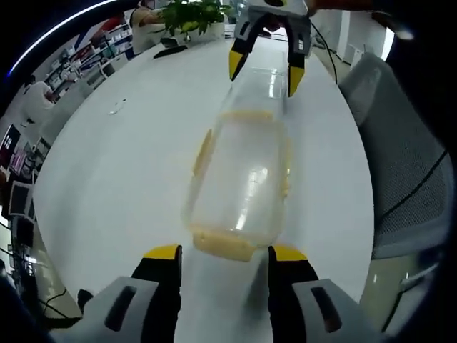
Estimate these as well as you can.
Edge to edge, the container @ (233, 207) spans 12 centimetres.
